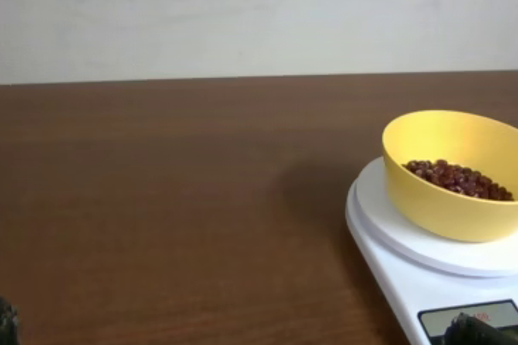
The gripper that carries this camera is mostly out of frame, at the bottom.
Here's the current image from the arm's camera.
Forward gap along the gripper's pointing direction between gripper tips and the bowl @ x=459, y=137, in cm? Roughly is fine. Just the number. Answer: 28
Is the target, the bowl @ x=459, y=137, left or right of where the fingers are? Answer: right
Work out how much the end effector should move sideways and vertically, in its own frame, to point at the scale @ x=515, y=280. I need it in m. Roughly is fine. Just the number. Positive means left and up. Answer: [-0.19, -0.12]
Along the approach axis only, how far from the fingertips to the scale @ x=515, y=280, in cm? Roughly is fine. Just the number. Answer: 17
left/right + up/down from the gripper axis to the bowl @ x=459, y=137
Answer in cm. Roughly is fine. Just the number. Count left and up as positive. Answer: [-18, -6]
